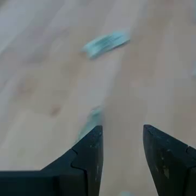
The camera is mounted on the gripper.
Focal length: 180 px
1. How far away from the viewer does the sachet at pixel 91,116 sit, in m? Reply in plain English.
0.199 m or so.
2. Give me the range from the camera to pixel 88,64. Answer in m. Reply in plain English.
0.242 m.
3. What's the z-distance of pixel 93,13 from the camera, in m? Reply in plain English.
Approximately 0.299 m.
